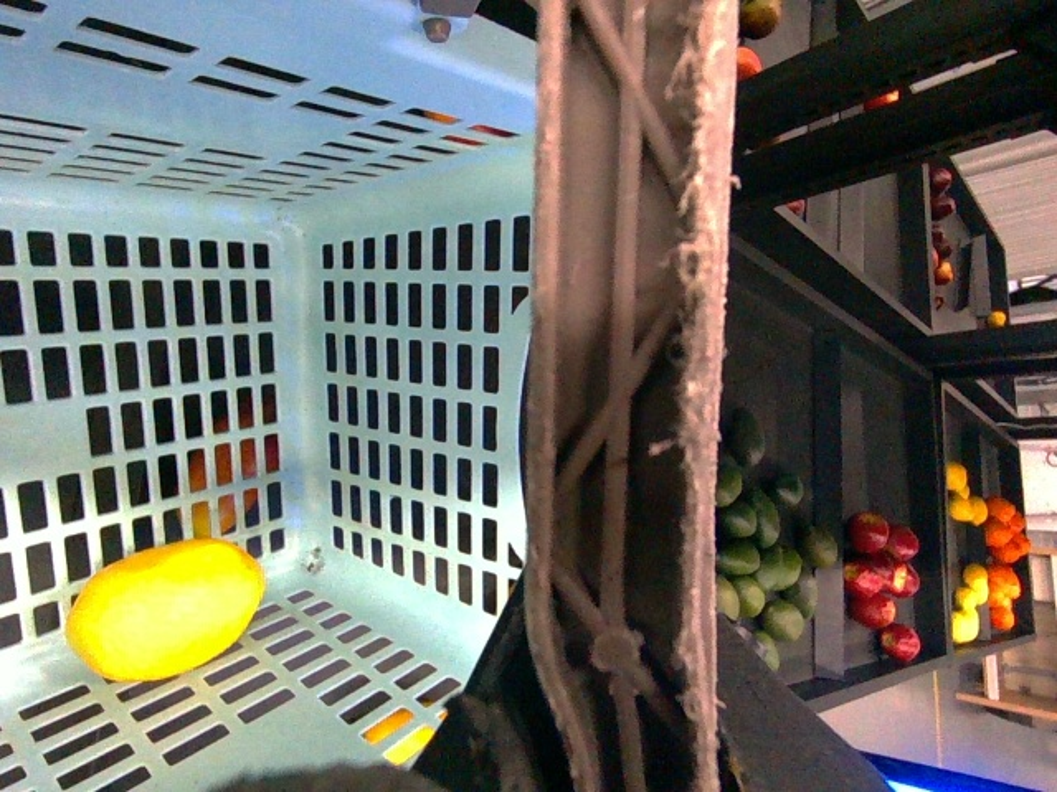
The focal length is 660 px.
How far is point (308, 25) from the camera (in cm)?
16.2
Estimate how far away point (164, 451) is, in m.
0.33
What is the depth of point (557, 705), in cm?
7.3
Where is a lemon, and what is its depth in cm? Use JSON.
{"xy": [165, 606], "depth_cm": 29.1}
